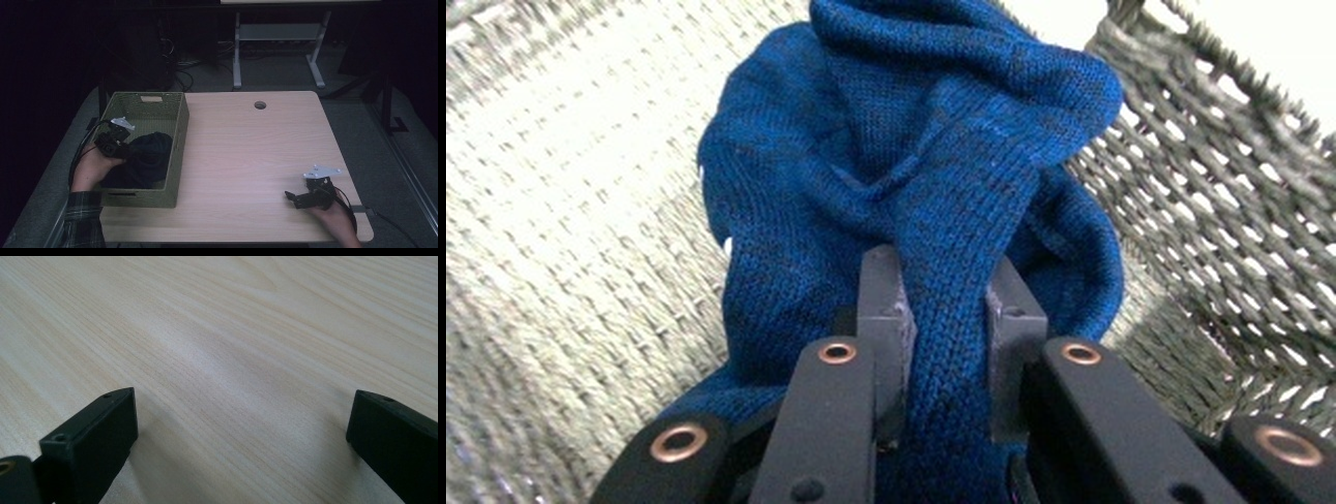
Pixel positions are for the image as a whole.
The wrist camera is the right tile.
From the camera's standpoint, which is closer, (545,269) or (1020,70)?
(1020,70)

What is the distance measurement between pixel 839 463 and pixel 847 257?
7.5 centimetres

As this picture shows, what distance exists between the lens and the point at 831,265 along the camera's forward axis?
0.12 m

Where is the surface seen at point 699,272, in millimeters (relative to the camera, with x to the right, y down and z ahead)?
(-91, 9, 215)

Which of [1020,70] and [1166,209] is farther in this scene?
[1166,209]

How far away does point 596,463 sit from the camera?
19.8 cm

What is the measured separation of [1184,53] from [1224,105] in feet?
0.06

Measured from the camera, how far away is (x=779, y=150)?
5.22 inches

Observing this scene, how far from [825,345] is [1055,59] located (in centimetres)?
8.1

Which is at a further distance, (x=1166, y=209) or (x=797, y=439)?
(x=1166, y=209)

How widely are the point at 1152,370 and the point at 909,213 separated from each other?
174mm

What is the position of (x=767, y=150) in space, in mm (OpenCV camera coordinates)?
(-35, -29, 131)

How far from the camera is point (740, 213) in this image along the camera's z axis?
0.12 m

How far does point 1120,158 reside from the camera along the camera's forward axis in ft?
0.58

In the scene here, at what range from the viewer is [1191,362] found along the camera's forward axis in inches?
8.28

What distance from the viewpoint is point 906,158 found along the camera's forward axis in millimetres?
121

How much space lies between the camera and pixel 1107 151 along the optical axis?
0.18 meters
